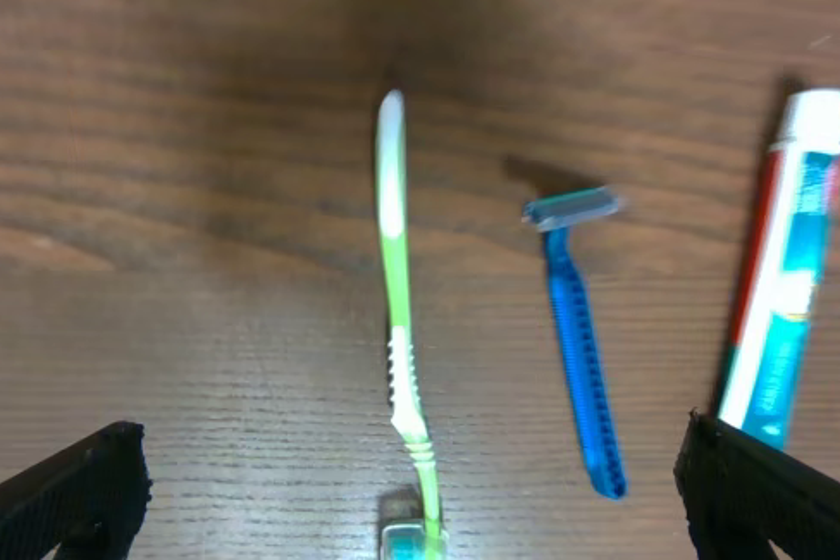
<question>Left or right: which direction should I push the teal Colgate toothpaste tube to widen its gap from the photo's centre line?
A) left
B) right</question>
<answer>B</answer>
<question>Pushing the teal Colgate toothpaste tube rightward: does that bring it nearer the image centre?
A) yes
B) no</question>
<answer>B</answer>
